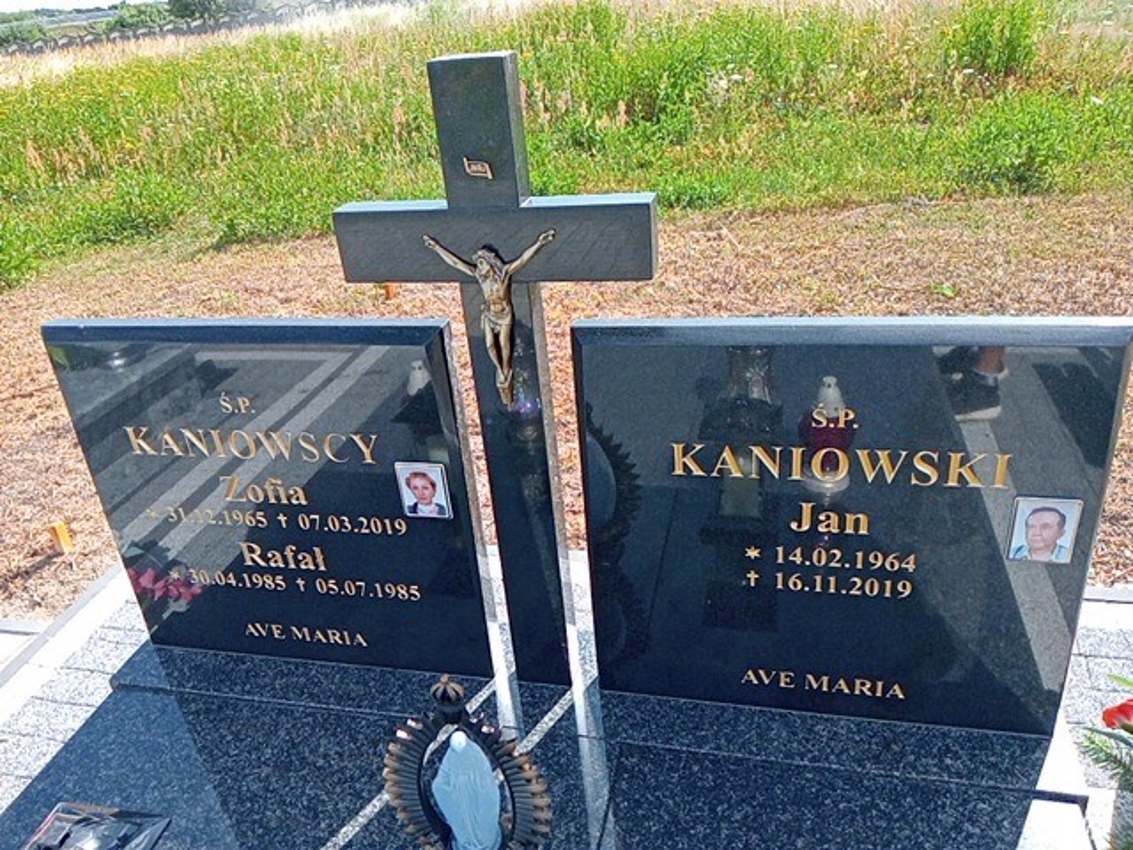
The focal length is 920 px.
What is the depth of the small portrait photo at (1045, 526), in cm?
123.6
